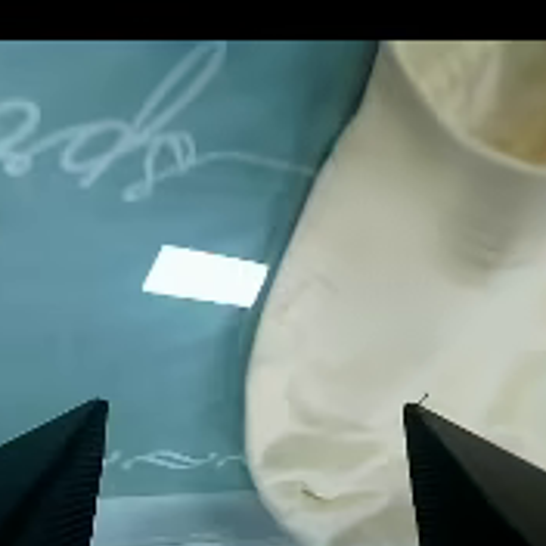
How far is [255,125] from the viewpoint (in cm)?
19.4

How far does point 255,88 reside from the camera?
189 millimetres

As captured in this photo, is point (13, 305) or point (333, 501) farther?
point (333, 501)

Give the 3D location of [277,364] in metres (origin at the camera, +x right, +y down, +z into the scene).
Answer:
(0.002, 0.030, 0.240)

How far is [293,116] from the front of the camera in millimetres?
197

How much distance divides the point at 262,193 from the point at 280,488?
0.379 ft

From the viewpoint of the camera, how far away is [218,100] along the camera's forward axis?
0.612 ft

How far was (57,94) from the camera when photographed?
16.6 centimetres

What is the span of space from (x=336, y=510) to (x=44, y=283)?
0.146m

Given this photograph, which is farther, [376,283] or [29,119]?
[376,283]

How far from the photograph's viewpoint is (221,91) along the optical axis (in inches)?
7.29

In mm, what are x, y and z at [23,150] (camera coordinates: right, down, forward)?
(-57, -28, 171)

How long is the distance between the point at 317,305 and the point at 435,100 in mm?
71

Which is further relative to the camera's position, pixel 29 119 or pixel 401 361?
pixel 401 361

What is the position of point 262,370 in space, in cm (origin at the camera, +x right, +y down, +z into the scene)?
(-0.3, 3.1, 23.8)

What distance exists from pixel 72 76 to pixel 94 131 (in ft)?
0.046

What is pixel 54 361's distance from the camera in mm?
209

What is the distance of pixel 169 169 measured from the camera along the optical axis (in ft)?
0.614

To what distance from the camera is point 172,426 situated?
9.46 inches

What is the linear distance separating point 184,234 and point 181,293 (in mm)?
20

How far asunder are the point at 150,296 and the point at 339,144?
0.218 ft
